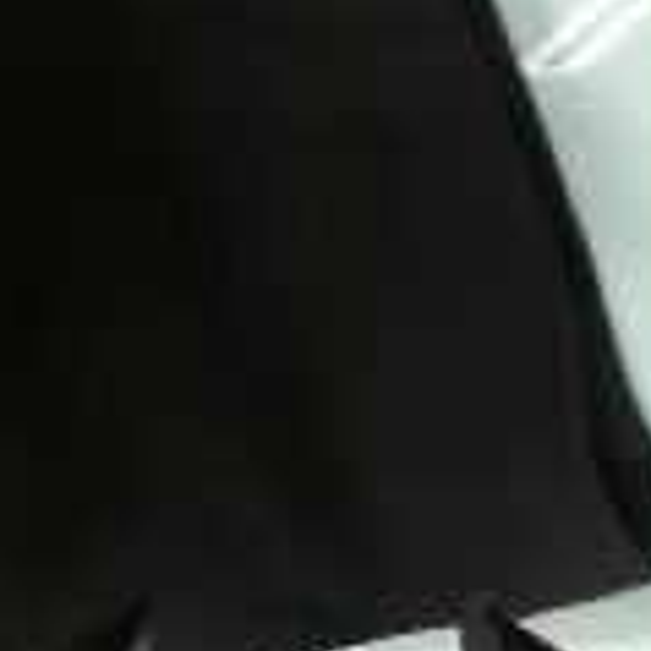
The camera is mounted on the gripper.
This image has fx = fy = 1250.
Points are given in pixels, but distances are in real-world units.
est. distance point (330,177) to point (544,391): 5.3 centimetres.
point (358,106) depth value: 21.9 centimetres.
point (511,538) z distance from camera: 22.7 centimetres.
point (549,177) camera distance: 20.6 centimetres.
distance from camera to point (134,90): 23.7 centimetres.
